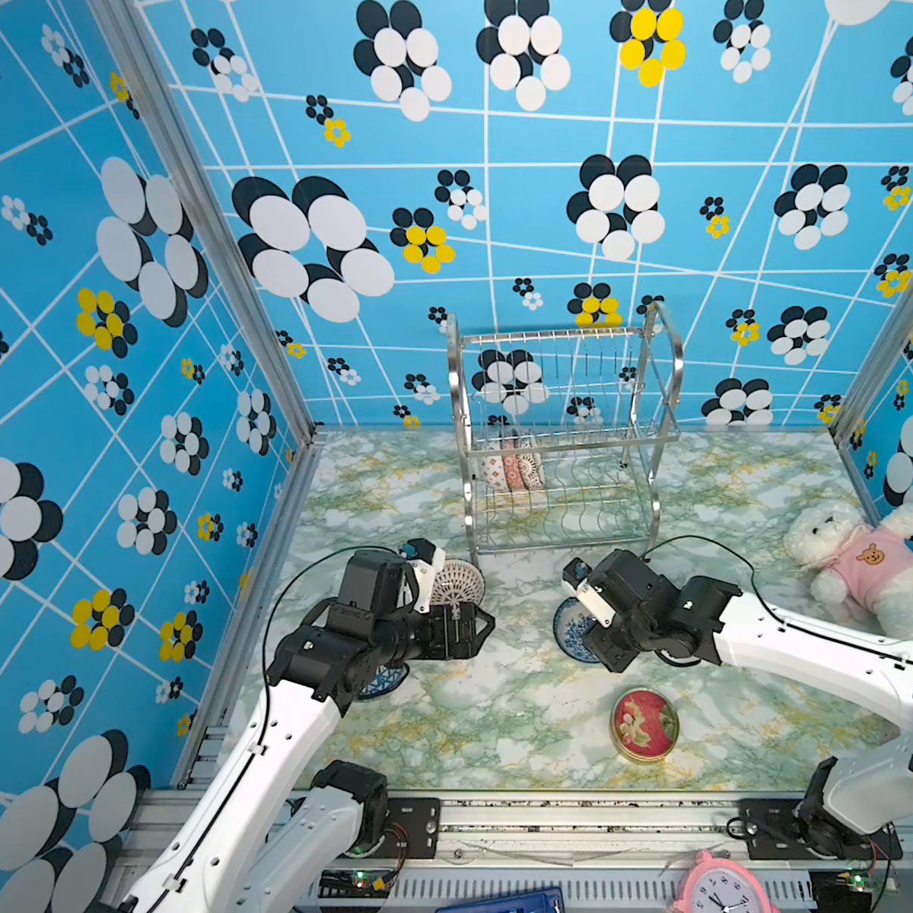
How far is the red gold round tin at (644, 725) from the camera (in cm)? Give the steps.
Edges: (618, 751), (670, 699)
Actual size: about 10.6 cm
Apparent size = sqrt((670 - 618)^2 + (751 - 699)^2) = 74 px
Focal length: about 560 px
Depth = focal length * actual size / apparent size = 560 * 10.6 / 74 = 80.2 cm
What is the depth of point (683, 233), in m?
0.943
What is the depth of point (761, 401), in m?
1.212
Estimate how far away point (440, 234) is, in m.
0.944
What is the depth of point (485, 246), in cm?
95.8
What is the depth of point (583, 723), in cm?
84.2
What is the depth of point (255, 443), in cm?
109.5
